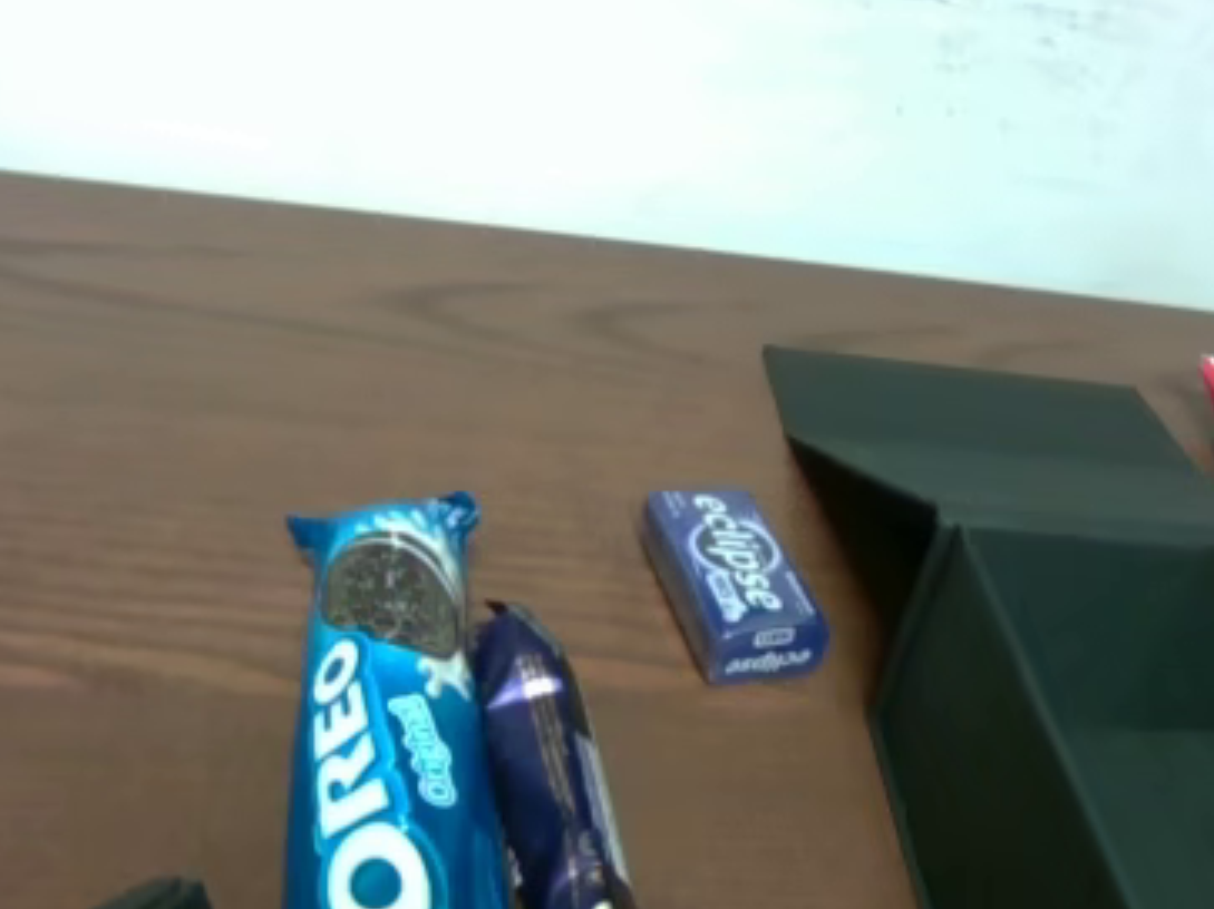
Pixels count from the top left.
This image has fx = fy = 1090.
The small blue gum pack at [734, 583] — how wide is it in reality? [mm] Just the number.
41
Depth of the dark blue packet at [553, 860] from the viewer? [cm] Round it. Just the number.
25
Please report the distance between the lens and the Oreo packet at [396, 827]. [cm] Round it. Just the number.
24
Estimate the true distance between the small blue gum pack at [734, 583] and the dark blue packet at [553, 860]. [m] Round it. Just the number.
0.12
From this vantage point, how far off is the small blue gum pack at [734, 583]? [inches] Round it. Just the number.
14
